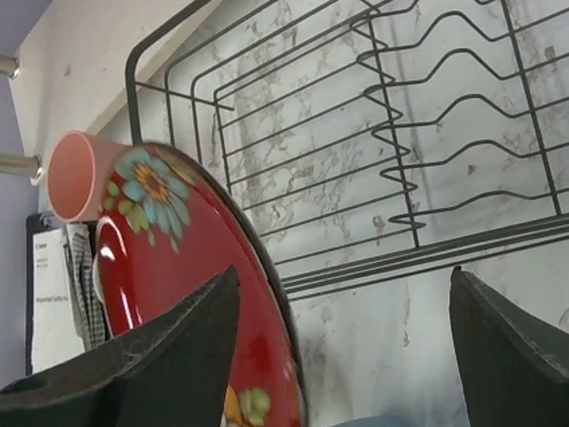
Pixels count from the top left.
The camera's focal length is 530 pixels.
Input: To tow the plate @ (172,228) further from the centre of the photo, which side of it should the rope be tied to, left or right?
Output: left
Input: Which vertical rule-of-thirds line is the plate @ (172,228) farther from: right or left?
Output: right
